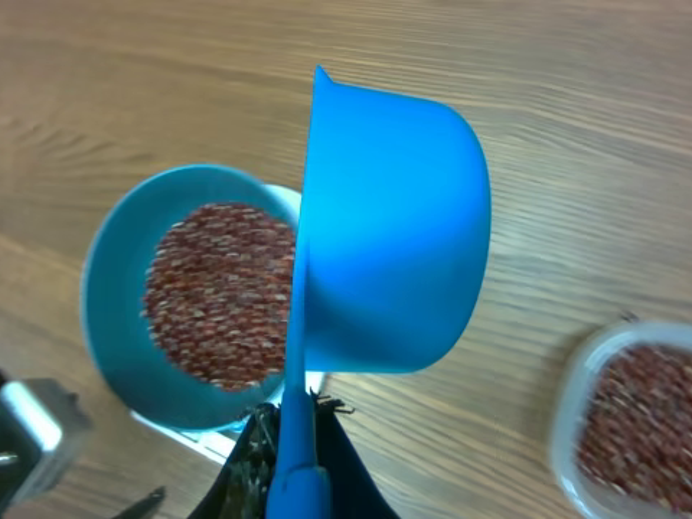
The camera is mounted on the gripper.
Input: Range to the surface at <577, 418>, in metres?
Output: That's 0.262 metres.
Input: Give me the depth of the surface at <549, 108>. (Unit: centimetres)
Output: Around 35.0 centimetres.
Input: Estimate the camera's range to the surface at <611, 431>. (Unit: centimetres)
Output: Estimated at 29.2 centimetres.
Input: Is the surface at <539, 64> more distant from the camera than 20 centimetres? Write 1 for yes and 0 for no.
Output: 1
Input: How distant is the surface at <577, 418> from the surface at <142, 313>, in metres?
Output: Roughly 0.294 metres.
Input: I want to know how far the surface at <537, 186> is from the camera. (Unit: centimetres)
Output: 34.6 centimetres or so.
